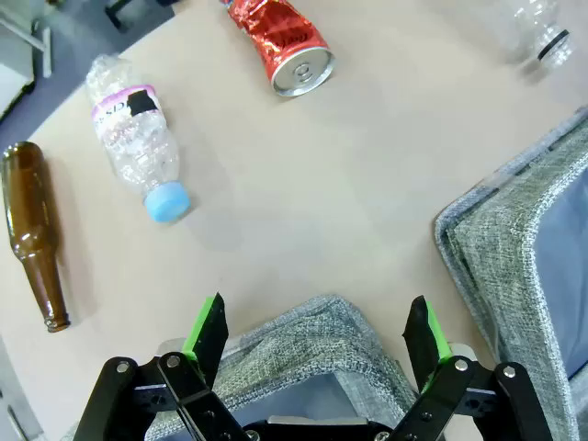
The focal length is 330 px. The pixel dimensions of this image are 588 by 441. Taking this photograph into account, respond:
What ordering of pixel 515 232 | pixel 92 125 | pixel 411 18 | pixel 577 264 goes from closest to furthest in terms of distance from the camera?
pixel 515 232 < pixel 577 264 < pixel 411 18 < pixel 92 125

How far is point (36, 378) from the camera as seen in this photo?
283mm

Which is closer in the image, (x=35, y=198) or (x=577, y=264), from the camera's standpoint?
(x=577, y=264)

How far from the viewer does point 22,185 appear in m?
0.25

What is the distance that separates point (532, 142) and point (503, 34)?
0.11 m

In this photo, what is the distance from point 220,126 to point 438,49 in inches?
7.87

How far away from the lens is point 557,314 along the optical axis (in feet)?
0.66

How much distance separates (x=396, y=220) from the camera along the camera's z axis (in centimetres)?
23.7

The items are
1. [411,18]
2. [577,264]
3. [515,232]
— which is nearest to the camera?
[515,232]

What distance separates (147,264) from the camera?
0.872 ft

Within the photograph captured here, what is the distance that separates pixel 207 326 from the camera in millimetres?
123

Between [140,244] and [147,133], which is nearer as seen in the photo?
[147,133]

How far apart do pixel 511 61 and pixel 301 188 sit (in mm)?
227

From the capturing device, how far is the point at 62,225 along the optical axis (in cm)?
28.6

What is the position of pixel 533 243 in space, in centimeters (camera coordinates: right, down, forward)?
(10.1, 0.8, 11.5)

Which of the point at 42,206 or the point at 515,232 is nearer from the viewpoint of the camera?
the point at 515,232

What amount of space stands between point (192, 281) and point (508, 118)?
296 millimetres

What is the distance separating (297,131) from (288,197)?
2.09 inches

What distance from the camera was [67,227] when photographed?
0.28 metres

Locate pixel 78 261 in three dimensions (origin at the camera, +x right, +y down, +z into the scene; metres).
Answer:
(-0.212, 0.035, 0.279)

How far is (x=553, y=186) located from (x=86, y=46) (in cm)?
159.2

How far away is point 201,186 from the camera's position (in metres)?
0.26

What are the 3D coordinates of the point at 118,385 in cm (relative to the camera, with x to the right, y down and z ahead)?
(-5.3, 4.8, 8.3)
